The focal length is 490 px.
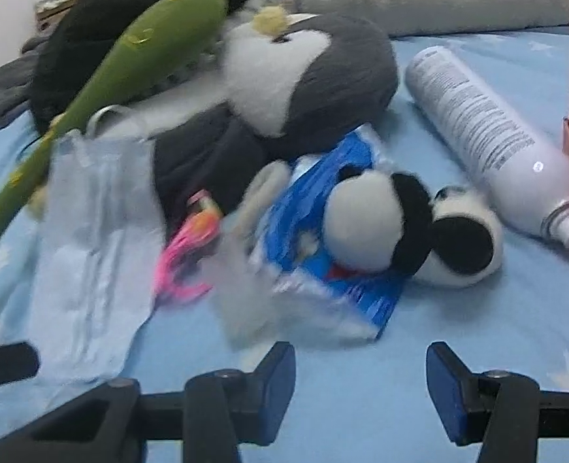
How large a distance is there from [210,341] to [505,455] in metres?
0.239

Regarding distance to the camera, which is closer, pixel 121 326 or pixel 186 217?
pixel 121 326

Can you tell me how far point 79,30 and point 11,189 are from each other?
30.6 centimetres

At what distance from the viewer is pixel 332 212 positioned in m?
0.281

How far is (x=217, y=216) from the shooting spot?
1.101 feet

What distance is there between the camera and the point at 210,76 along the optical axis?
0.368m

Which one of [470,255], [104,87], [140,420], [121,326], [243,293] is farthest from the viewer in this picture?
[104,87]

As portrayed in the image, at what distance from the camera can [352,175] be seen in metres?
0.286

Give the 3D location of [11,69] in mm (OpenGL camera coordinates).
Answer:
(-600, 341, -888)

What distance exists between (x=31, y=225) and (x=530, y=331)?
0.440 meters

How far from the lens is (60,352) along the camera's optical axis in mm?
305

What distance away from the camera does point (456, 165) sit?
349 millimetres

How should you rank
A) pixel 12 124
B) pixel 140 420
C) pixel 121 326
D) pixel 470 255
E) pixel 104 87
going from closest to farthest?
pixel 140 420
pixel 470 255
pixel 121 326
pixel 104 87
pixel 12 124

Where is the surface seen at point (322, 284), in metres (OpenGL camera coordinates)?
(0.020, -0.028, -0.256)

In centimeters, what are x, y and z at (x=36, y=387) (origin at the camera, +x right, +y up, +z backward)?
(-17.1, -10.2, -28.7)

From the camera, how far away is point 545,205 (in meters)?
0.253

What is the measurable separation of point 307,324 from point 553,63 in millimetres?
381

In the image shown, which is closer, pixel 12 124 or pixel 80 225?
pixel 80 225

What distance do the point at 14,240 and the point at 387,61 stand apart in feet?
1.261

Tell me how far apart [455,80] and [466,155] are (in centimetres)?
7.0

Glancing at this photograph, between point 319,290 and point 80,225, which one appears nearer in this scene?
point 319,290

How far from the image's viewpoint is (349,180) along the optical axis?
0.280 meters

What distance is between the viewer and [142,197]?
1.084ft
